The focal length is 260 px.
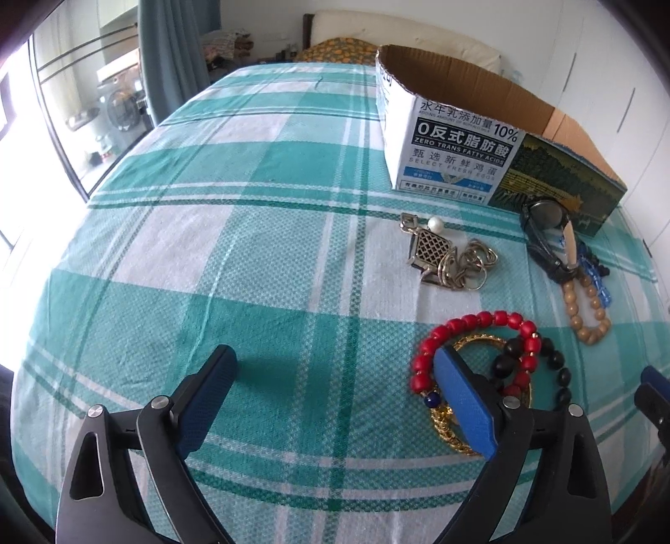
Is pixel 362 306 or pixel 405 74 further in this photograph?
pixel 405 74

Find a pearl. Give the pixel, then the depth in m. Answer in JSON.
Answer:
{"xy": [435, 224], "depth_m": 0.161}

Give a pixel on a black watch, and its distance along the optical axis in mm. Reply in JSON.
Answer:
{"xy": [544, 218], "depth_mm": 164}

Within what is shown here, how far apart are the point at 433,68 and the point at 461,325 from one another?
12.39 inches

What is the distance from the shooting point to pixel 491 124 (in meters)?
0.125

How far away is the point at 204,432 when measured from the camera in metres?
0.071

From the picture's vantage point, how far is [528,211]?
16.5cm

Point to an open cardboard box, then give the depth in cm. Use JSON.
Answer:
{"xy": [456, 137], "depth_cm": 14.2}

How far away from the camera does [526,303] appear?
0.139 meters

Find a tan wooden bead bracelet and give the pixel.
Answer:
(586, 318)

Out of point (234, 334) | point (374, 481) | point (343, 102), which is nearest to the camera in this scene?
point (374, 481)

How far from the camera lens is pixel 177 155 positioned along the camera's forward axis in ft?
0.710

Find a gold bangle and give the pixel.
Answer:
(450, 430)

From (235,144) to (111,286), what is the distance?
177 mm

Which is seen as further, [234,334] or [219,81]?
[219,81]

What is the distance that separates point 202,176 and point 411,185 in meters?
0.176

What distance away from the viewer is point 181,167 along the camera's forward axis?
0.203m

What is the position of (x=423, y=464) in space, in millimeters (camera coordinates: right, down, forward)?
(42, 86, 91)

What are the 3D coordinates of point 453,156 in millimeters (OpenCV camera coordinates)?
(86, -86, 155)

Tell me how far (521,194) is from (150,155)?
38.4 centimetres

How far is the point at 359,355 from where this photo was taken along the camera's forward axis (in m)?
0.120

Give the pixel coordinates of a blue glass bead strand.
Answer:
[599, 286]

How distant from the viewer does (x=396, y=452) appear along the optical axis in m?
0.095
